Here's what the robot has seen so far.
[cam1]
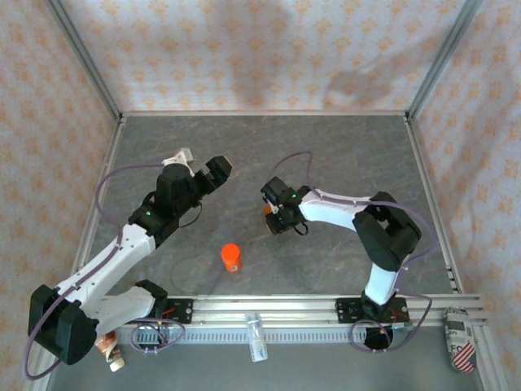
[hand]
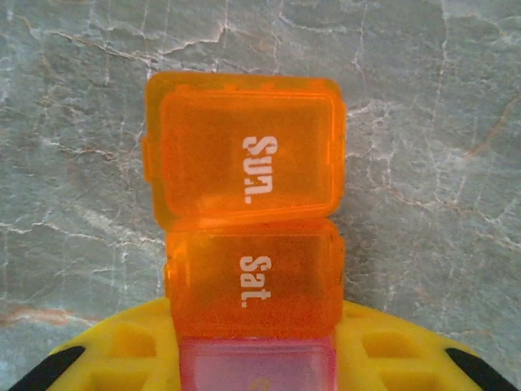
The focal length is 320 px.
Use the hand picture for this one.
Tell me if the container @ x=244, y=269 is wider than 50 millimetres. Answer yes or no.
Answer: No
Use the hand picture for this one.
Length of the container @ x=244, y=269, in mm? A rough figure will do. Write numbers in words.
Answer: Forty millimetres
